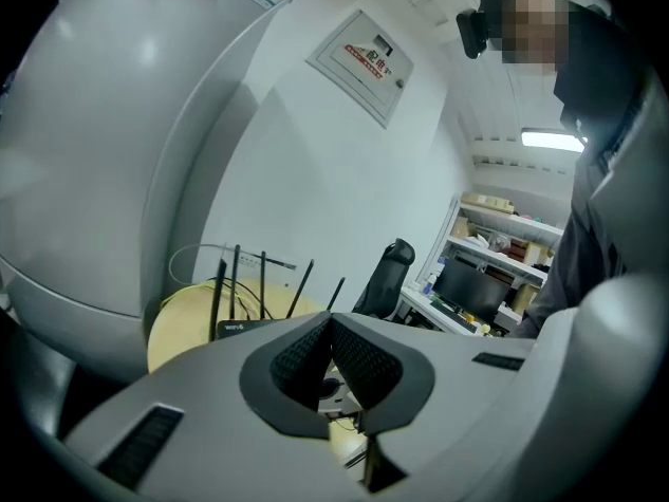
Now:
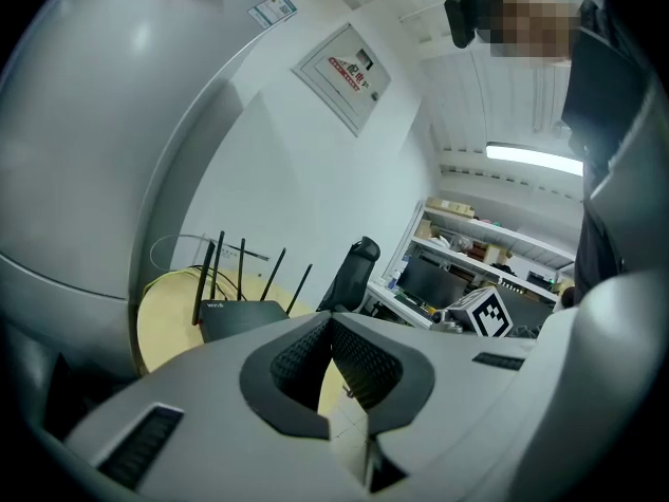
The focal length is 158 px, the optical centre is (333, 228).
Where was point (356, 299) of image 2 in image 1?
[389, 306]
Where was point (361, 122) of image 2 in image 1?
[388, 111]
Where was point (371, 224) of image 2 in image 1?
[406, 224]
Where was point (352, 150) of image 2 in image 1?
[381, 144]
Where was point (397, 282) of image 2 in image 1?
[433, 287]
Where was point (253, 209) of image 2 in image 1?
[276, 215]
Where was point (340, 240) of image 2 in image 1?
[373, 244]
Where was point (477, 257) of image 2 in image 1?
[516, 257]
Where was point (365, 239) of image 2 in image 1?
[399, 241]
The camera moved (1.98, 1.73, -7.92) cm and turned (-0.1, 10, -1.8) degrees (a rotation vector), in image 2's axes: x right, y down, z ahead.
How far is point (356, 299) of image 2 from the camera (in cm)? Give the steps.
Same point in image 1: (389, 306)
Lens distortion: too large to triangulate
Depth: about 137.3 cm
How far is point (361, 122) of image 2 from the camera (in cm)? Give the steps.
Same point in image 1: (388, 111)
Lens distortion: too large to triangulate
Depth: about 81.7 cm
